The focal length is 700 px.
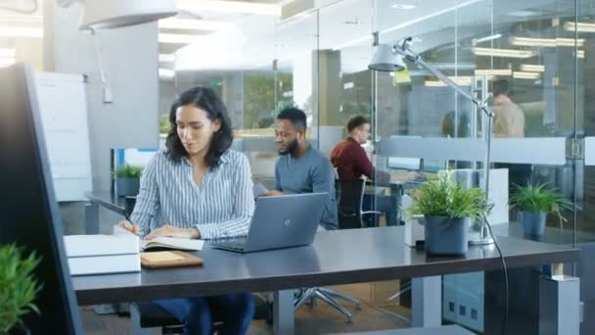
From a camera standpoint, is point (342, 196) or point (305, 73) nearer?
point (342, 196)

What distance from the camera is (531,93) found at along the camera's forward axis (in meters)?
3.71

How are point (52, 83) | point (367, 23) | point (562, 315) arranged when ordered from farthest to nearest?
point (367, 23) > point (52, 83) > point (562, 315)

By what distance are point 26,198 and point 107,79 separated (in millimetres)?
4321

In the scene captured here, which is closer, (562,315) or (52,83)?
(562,315)

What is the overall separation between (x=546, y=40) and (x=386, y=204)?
205 centimetres

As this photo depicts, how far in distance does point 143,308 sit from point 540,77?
2.38 meters

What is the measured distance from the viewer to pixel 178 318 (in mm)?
2365

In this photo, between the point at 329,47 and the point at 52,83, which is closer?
the point at 52,83

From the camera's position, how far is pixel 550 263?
2.12 m

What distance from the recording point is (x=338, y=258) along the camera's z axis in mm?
1987

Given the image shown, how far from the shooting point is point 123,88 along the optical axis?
16.6 feet

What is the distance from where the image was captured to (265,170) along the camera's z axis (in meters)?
8.07

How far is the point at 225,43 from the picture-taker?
929 cm

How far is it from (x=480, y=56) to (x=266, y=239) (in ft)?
8.14

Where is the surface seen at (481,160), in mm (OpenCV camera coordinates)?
(1030, -41, 3912)

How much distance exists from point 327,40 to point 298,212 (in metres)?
5.42

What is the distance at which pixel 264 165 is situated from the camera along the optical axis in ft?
26.6

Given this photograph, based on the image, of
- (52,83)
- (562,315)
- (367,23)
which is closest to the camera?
(562,315)

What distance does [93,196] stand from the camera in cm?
446

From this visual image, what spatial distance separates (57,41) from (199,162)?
2659mm

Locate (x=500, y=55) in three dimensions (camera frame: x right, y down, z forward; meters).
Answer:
(1.14, -0.63, 3.92)

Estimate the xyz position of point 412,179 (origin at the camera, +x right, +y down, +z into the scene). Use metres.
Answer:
(0.77, 0.08, 4.70)
